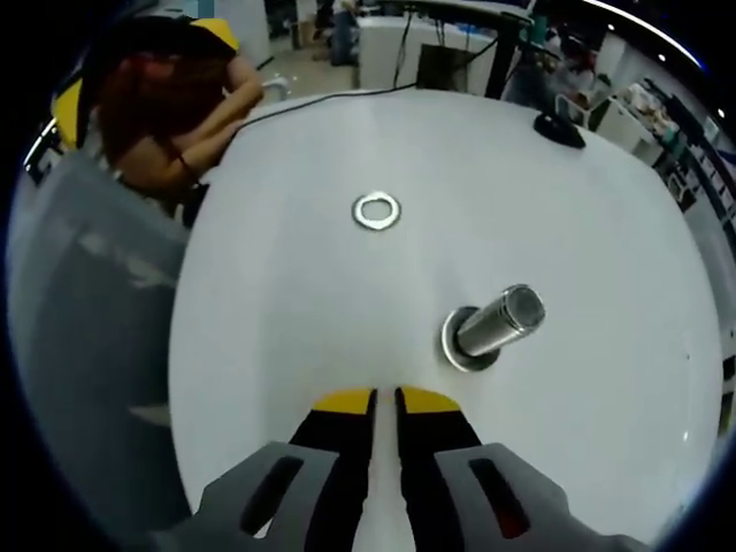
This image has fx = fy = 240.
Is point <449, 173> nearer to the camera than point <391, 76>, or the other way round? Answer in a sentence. Measured from the camera, the closer of point <391, 76> and point <449, 173> is point <449, 173>.
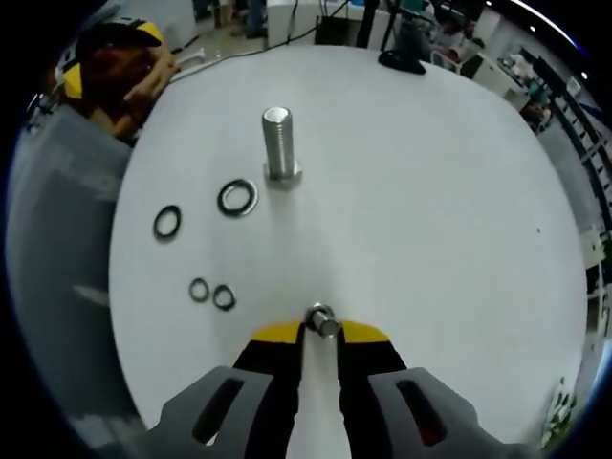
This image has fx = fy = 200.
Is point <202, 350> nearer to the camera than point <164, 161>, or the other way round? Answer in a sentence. Measured from the camera, the closer of point <164, 161> and point <202, 350> is point <202, 350>.
